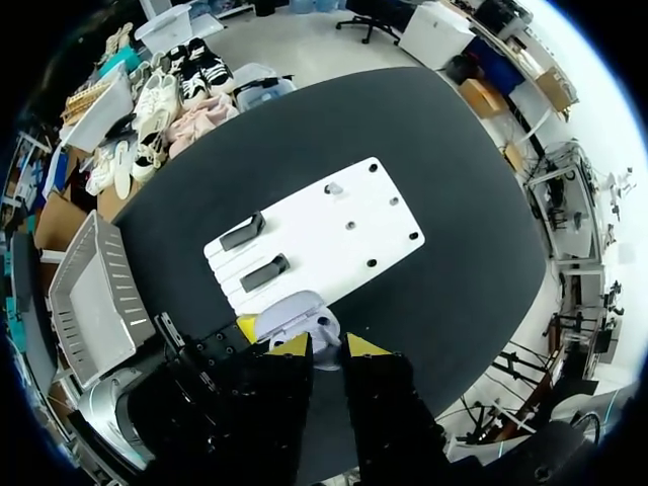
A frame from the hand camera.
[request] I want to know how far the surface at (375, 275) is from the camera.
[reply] 29.9 centimetres
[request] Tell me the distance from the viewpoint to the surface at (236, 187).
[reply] 29.1 centimetres
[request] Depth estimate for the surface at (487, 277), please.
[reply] 33.8 centimetres
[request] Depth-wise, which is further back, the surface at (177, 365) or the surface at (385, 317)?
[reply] The surface at (385, 317)
